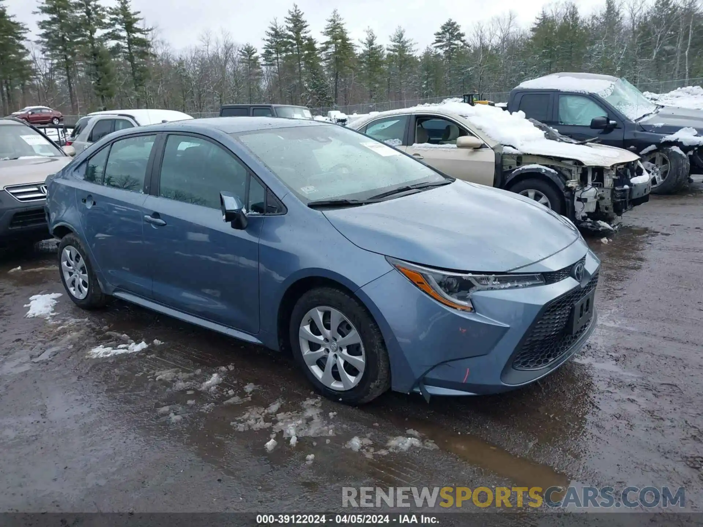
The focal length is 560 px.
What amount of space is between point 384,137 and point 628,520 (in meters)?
6.45

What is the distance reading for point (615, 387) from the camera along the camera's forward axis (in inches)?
138

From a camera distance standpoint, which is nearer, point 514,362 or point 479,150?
point 514,362

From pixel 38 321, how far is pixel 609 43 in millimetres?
55148

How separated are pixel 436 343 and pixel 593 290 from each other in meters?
1.21

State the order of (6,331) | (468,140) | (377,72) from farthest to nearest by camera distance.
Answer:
(377,72), (468,140), (6,331)

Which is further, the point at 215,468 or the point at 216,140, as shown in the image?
the point at 216,140

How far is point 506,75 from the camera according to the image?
5250 cm

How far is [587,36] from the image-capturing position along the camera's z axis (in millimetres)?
49094

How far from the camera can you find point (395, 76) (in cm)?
5841

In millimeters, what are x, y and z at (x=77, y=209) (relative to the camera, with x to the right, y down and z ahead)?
(-2438, -477, 5016)

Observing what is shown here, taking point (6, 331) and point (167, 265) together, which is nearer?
point (167, 265)

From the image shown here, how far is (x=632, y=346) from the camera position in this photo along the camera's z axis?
4.05 meters

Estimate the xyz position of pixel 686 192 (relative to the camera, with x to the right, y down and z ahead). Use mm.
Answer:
(6233, -1324, 10484)

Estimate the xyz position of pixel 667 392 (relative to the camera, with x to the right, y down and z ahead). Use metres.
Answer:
(1.91, 0.78, 3.40)

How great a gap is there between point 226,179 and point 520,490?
263 centimetres

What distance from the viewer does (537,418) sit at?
10.6ft

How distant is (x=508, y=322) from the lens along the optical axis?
2.88m

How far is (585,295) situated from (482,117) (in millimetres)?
5068

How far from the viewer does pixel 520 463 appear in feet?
9.34

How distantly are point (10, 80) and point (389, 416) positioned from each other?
57369mm

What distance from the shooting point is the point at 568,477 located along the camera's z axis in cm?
272

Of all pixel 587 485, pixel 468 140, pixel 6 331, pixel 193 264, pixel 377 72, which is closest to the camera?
pixel 587 485
